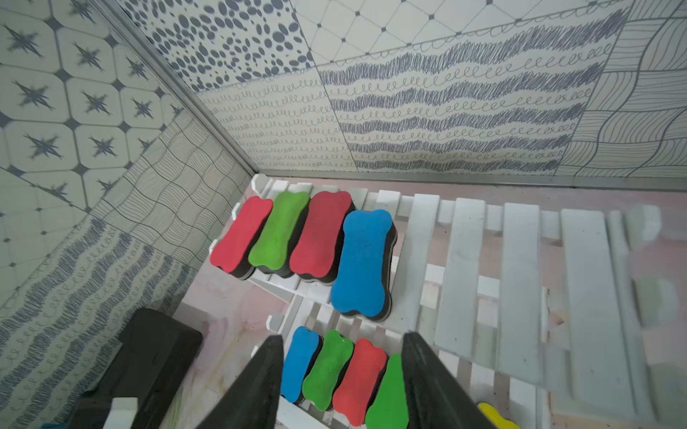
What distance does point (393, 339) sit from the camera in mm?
282

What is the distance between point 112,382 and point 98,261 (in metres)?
0.227

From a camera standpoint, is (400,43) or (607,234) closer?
(607,234)

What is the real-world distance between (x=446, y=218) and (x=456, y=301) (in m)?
0.060

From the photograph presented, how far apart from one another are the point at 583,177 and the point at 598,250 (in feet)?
1.426

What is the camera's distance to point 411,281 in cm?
16.4

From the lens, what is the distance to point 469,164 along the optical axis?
1.673 ft

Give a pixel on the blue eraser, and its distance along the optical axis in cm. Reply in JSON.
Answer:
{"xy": [362, 264], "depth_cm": 16.2}

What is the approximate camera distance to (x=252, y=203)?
23.7 cm

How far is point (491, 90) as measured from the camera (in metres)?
0.379

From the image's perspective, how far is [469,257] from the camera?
6.24 inches

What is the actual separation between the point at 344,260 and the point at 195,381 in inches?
20.48

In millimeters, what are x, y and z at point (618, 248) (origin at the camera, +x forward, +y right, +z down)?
(132, 153, 20)

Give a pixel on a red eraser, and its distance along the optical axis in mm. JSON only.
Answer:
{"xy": [321, 234], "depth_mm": 187}

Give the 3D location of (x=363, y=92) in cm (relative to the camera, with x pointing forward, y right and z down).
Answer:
(45.9, 4.5, -20.8)

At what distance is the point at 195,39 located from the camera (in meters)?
0.491

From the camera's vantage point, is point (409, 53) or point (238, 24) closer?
point (409, 53)

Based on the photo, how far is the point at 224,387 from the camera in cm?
45.8
